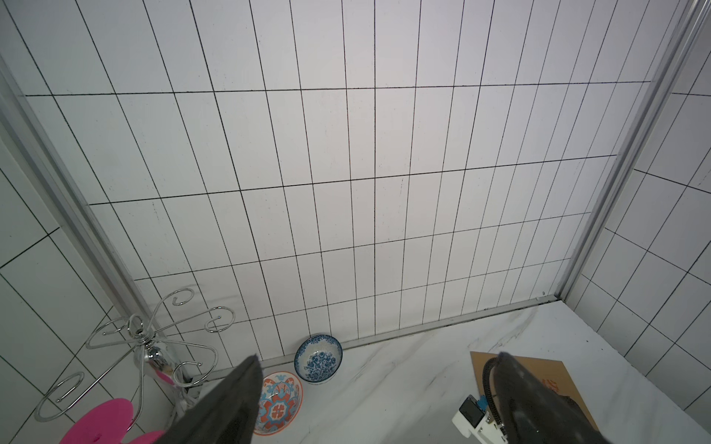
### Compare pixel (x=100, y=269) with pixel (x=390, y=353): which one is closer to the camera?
pixel (x=100, y=269)

